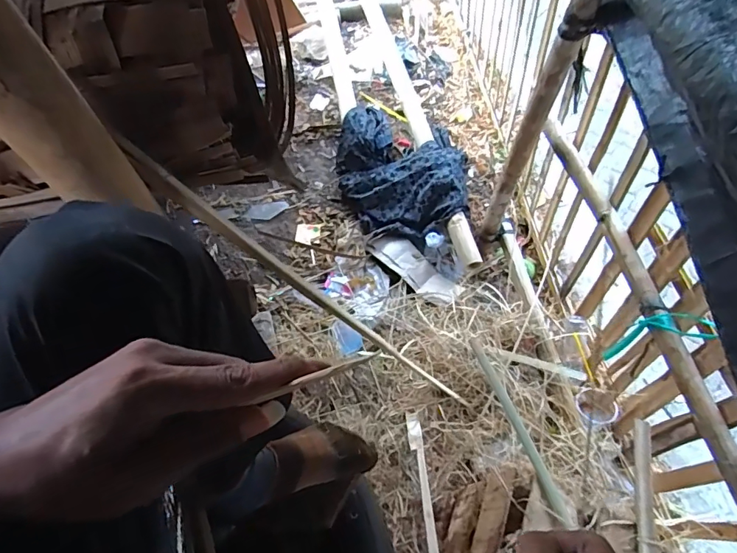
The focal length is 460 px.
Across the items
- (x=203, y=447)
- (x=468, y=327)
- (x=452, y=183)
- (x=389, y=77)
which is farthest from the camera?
(x=389, y=77)

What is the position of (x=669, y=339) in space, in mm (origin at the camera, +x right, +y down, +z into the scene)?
(494, 103, 751)

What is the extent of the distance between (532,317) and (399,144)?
0.771 meters

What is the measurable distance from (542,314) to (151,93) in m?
0.990

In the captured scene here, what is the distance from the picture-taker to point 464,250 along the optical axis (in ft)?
3.997

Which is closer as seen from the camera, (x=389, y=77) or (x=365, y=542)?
(x=365, y=542)

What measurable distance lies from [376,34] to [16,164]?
1626 millimetres

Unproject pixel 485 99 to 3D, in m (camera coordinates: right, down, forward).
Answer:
(0.428, -0.650, 1.680)

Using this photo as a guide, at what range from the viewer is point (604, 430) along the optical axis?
3.475 ft

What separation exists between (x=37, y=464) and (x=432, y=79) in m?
1.788

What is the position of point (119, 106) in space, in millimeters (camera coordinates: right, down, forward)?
(-290, -198, 535)

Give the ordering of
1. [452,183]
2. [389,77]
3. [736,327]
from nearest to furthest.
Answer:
[736,327]
[452,183]
[389,77]

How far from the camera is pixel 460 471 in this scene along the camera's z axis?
101.0 cm

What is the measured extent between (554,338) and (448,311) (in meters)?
0.266

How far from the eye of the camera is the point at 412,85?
1.725m

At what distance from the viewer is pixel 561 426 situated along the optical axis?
3.345 ft

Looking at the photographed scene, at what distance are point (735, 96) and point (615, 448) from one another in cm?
84.8

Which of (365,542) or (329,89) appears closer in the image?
(365,542)

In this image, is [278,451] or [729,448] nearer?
[278,451]

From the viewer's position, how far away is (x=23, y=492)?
190 mm

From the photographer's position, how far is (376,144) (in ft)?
4.632

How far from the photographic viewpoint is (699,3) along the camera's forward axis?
52.4 centimetres

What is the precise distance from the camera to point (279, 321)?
1.239 m
